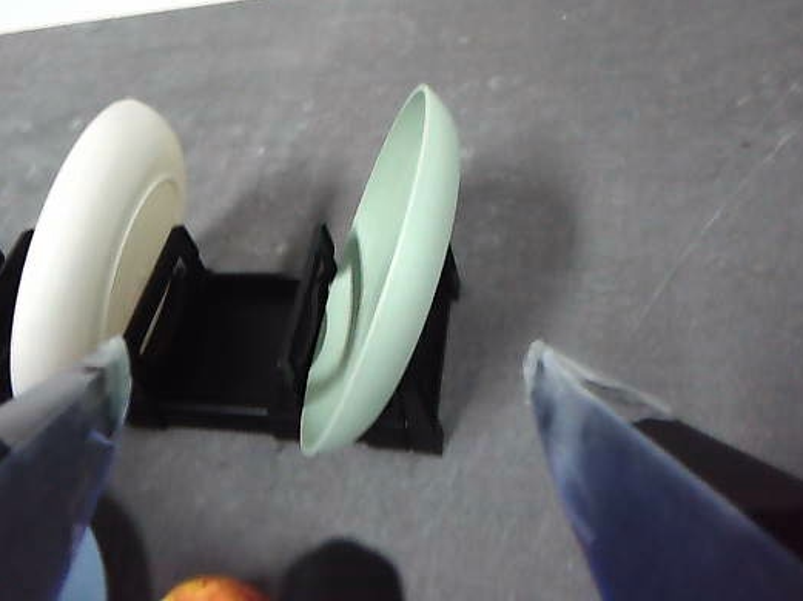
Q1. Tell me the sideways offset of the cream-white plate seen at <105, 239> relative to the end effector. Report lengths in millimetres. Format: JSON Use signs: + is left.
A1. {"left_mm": 110}

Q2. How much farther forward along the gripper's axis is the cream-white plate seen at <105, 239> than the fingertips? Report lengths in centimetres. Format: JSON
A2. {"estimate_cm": 20.1}

